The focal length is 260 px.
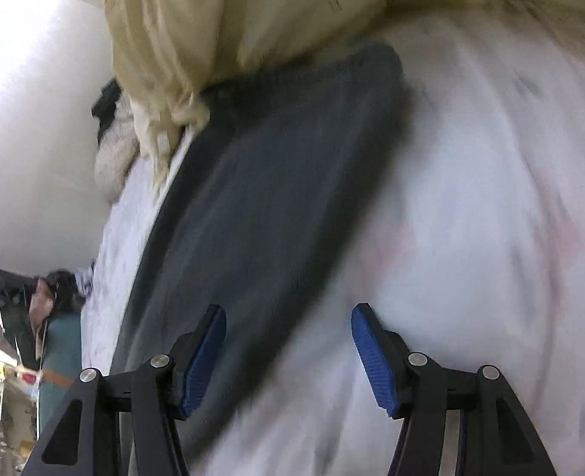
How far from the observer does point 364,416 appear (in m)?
0.095

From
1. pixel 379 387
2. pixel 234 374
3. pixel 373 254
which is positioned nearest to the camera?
pixel 379 387

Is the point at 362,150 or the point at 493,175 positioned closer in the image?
the point at 493,175

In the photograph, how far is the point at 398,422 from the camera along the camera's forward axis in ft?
0.274

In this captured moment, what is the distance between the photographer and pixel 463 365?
76 millimetres

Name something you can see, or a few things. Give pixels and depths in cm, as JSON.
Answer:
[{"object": "bed", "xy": [491, 215], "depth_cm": 8.5}]

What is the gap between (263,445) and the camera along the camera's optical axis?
12.3cm

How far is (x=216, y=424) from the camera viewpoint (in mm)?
145

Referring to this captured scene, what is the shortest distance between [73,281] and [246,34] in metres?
1.372

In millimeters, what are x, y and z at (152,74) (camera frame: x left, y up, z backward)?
(150, 178, -213)

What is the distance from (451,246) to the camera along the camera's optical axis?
96mm

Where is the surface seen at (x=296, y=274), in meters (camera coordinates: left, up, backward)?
(-0.002, -0.020, -0.139)

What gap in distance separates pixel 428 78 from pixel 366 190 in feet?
0.281

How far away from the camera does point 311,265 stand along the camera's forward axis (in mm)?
137

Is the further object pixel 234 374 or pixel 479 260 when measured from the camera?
pixel 234 374

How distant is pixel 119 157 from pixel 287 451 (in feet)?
4.037

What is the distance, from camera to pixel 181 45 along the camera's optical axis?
14.7 centimetres

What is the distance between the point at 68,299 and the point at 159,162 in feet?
3.616
